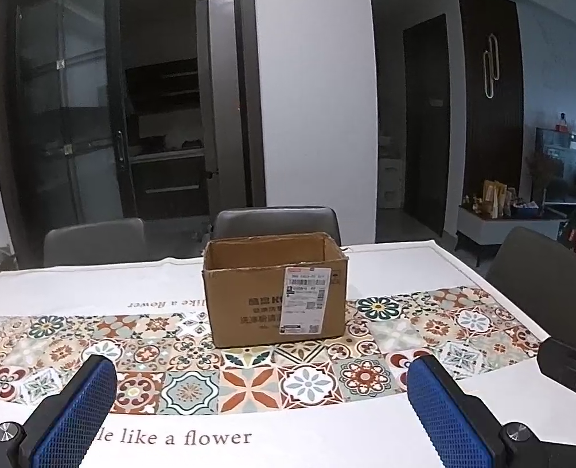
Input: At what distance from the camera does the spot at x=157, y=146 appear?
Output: 12.2ft.
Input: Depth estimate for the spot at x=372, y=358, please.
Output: 1.8ft.
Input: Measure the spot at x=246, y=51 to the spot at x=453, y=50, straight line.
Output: 6.5ft.
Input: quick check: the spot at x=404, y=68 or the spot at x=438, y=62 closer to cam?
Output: The spot at x=438, y=62.
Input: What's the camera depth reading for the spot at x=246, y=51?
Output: 5.0ft.
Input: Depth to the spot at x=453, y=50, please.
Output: 8.1ft.
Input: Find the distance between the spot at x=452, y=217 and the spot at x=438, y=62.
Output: 4.7ft.
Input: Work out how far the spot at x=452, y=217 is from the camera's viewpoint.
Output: 9.5ft.
